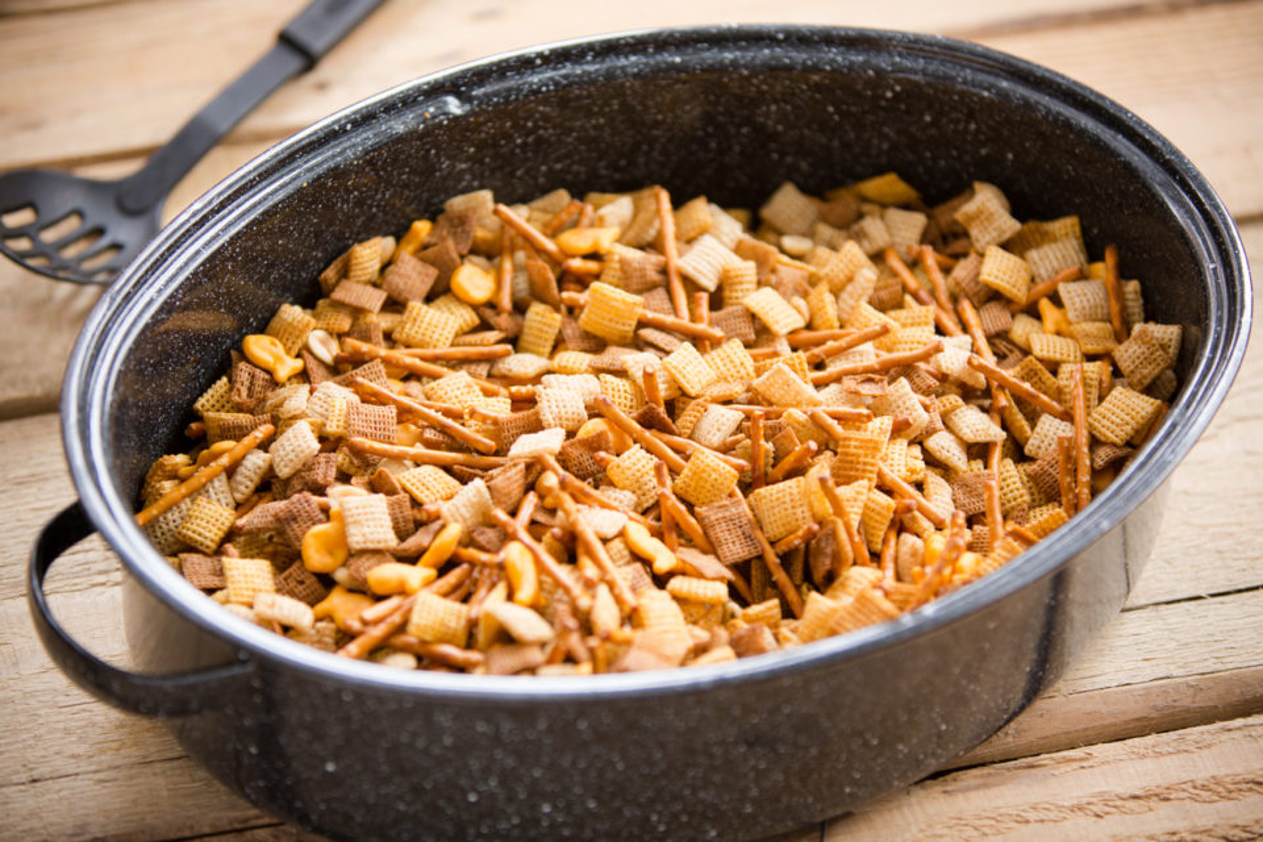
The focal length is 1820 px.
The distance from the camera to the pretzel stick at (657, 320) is 689 mm.
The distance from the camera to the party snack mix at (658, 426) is 652 mm.
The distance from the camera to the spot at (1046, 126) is 698 mm.
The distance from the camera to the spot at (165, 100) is 899 mm.
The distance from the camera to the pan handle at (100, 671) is 523 mm.
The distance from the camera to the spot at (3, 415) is 761 mm.
